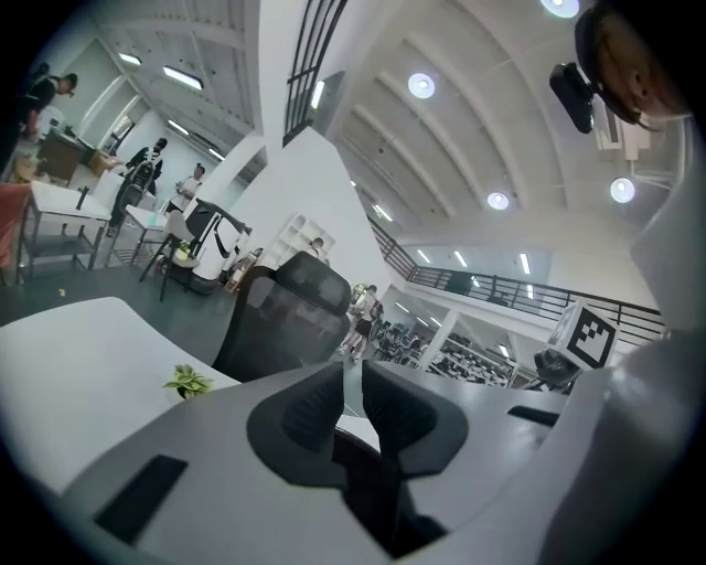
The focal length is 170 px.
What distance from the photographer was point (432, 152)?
4.328 meters

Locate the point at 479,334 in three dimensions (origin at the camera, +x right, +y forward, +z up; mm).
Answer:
(4308, 4628, -1934)

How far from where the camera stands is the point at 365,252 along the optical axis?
12.686 feet

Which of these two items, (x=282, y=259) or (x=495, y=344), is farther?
(x=495, y=344)

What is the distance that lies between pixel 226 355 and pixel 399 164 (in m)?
6.955

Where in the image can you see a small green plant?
(189, 380)

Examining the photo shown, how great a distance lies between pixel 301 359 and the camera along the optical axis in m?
0.670

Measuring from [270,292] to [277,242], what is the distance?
270.0 cm

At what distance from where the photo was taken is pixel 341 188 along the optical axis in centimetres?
342.8

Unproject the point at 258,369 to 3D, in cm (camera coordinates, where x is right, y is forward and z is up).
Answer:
(-36.5, 56.9, -36.7)

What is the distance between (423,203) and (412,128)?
304.3 centimetres

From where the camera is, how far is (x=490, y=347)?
431.3cm

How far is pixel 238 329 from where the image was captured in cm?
54.3

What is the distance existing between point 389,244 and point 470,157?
3.944 metres

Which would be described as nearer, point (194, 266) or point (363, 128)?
point (194, 266)

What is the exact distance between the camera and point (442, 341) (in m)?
4.074

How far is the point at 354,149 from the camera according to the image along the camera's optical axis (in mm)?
5603

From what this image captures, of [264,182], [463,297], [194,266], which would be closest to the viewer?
[194,266]
